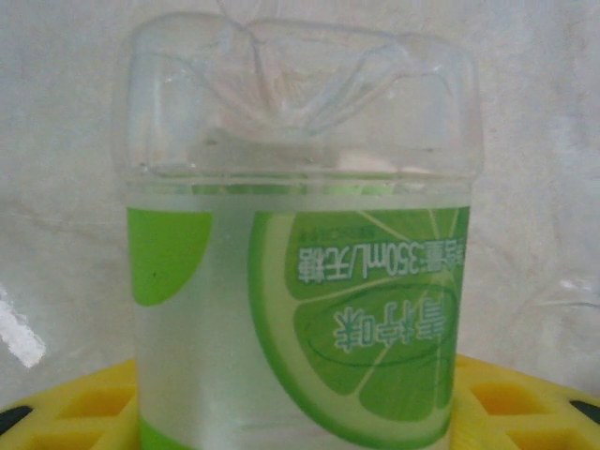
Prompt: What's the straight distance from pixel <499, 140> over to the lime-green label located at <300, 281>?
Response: Roughly 12.3 centimetres in a straight line.

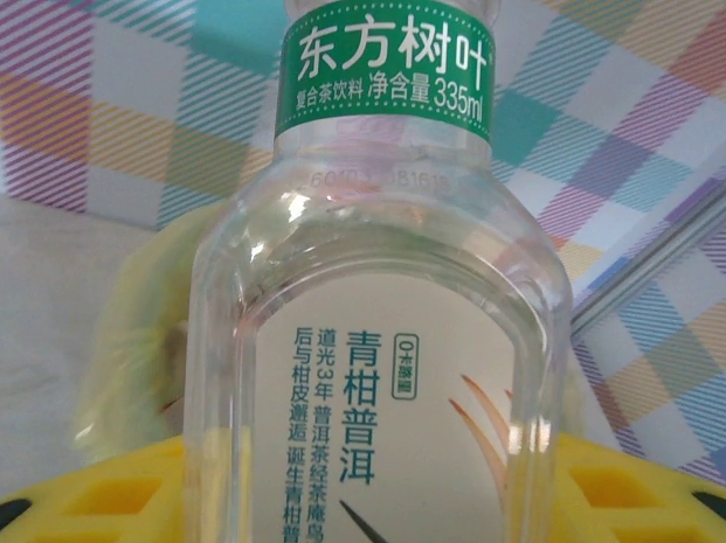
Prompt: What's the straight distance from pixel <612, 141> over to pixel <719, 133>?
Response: Roughly 15.7 centimetres in a straight line.

